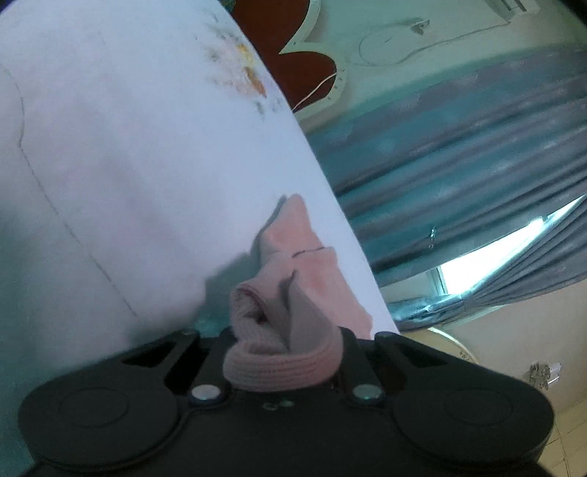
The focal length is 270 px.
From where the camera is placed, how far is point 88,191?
0.076m

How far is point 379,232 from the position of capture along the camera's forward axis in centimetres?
135.8

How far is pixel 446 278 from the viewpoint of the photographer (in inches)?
55.06

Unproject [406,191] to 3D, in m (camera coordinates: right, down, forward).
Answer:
(0.603, -0.287, 1.260)

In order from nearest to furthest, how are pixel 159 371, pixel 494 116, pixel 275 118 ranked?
pixel 159 371, pixel 275 118, pixel 494 116

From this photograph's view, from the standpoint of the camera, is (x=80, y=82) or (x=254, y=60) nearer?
(x=80, y=82)

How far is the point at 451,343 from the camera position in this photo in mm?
1463

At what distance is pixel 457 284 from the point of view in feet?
4.509

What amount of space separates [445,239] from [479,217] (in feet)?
0.763

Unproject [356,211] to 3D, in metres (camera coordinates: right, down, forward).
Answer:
(0.358, -0.187, 1.361)

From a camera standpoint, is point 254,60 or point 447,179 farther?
point 447,179

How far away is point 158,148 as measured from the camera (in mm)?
118

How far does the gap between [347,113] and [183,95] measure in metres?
1.310

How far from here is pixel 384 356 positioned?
0.081 metres

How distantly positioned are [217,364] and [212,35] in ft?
1.079

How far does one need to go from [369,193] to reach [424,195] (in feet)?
0.941

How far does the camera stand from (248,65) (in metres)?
0.307

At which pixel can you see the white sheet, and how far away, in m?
[128, 165], 0.097 m
